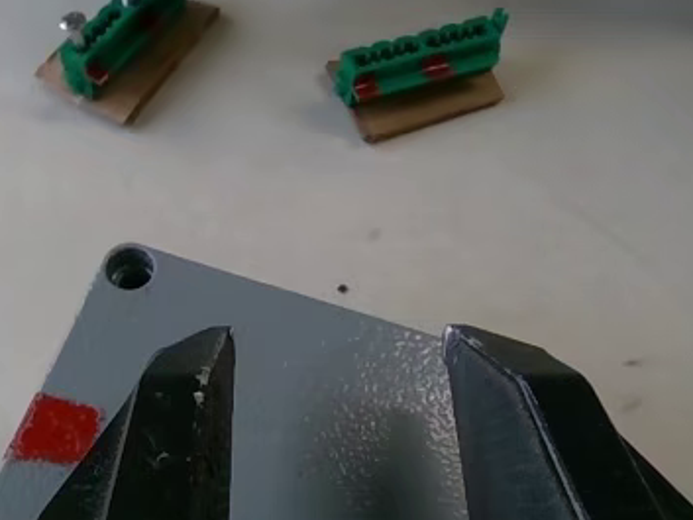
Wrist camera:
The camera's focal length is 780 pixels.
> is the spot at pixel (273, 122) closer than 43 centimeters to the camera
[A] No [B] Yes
B
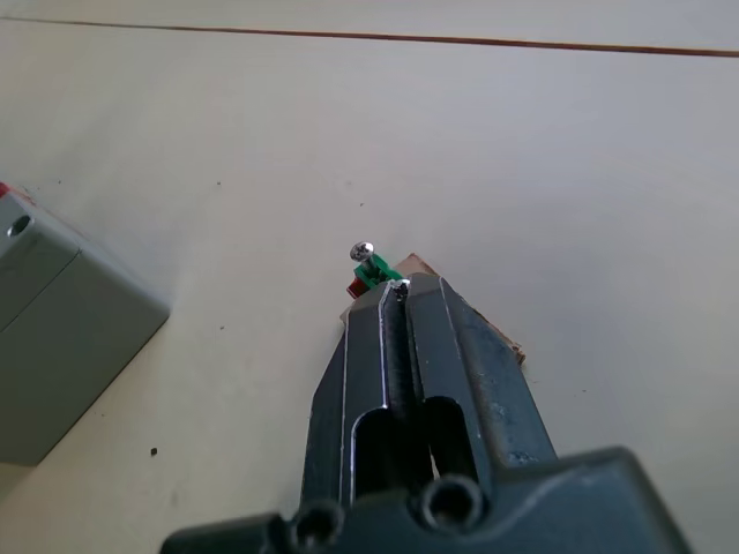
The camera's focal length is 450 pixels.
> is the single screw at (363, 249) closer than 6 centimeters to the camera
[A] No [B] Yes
A
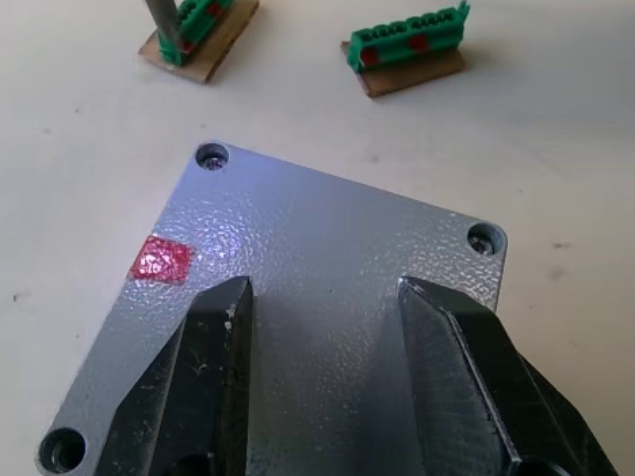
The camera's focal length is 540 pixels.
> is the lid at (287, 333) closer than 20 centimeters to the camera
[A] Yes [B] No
A
